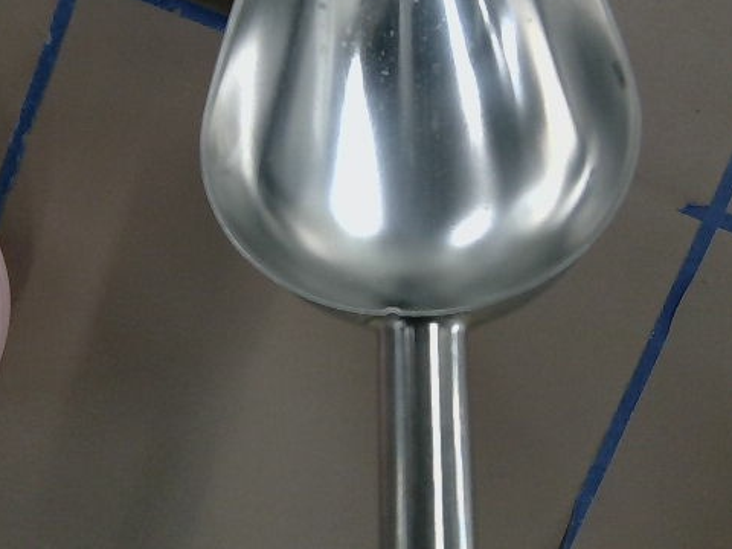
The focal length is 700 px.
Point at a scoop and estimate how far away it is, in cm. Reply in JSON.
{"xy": [418, 113], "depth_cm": 14.5}
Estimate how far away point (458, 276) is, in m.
0.137
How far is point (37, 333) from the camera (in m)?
0.424
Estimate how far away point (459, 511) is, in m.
0.115
